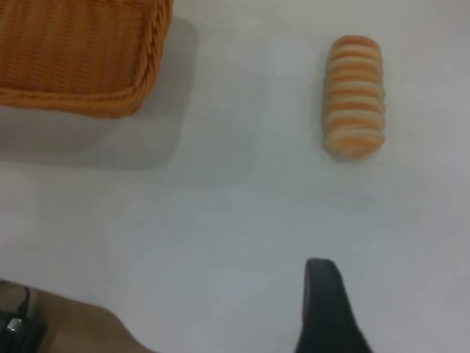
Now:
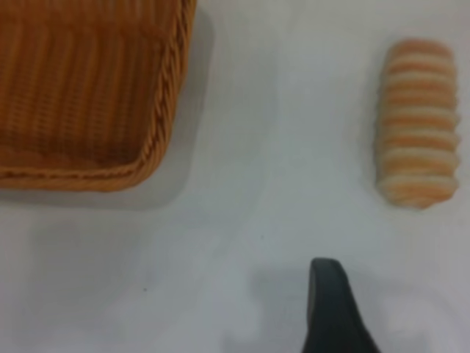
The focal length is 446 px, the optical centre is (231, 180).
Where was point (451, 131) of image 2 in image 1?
[377, 98]
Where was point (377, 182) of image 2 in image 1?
[324, 141]
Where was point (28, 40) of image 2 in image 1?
[46, 31]
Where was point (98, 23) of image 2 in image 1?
[103, 21]
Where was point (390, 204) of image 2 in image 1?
[333, 159]
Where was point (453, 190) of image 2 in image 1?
[380, 143]
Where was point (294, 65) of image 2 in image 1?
[258, 58]
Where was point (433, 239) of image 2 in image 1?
[368, 186]
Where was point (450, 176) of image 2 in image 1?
[377, 130]
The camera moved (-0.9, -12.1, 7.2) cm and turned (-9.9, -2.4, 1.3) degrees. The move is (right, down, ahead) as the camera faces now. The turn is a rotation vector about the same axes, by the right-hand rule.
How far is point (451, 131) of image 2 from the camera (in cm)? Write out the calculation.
In image 1: (377, 98)
Lens distortion: small
Corrected for the turn = (377, 98) rotated by (9.9, 2.4, -1.3) degrees = (403, 9)
Parallax in y = 9 - 131 = -122 px
Pixels from centre = 9 - 180 = -171 px
Depth = (focal length * move down - pixels from centre * move ahead) / parallax = (446 * (-12.1) - (-171) * 7.2) / (-122) = (-5396.6 - (-1231.2)) / (-122) = -4165.4 / (-122) = 34.1 cm
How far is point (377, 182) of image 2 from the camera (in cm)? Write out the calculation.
In image 1: (324, 141)
Lens distortion: small
Corrected for the turn = (324, 141) rotated by (9.9, 2.4, -1.3) degrees = (345, 58)
Parallax in y = 58 - 182 = -124 px
Pixels from centre = 58 - 180 = -122 px
Depth = (focal length * move down - pixels from centre * move ahead) / parallax = (446 * (-12.1) - (-122) * 7.2) / (-124) = (-5396.6 - (-878.4)) / (-124) = -4518.2 / (-124) = 36.4 cm
